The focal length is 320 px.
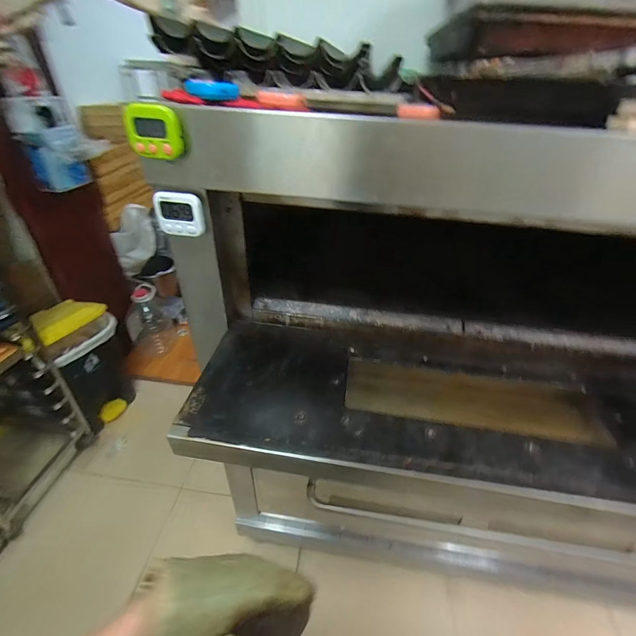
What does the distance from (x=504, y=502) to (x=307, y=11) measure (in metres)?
1.607

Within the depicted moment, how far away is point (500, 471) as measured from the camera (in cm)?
42.5

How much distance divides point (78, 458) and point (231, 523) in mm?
823

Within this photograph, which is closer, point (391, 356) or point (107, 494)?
point (391, 356)

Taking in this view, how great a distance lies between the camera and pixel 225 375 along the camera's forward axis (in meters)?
0.530

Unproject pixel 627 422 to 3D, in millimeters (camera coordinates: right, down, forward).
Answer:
(474, 160, 493)

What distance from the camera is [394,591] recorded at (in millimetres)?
1144

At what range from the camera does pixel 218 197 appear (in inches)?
20.51

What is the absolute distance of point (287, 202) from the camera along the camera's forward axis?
0.617 m

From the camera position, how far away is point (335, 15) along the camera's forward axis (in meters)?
1.000

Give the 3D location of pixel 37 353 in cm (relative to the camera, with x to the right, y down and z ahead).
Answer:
(-110.2, 13.9, 126.5)

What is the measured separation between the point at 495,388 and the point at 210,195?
0.562m

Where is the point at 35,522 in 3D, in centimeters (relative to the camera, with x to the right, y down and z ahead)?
(-123.0, 88.9, 140.2)

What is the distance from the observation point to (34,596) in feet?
4.544

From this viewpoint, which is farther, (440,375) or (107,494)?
(107,494)

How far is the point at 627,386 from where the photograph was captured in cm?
54.0

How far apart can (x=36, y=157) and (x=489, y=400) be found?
6.560 ft

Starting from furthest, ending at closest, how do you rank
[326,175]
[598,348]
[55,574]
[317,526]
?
1. [55,574]
2. [317,526]
3. [326,175]
4. [598,348]

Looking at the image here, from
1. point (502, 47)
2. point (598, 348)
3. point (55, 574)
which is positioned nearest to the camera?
point (502, 47)

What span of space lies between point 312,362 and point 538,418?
36.3cm

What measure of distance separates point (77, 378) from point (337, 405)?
146.9 cm

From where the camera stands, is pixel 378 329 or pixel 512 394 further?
pixel 378 329

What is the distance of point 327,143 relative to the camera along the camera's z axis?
916 mm
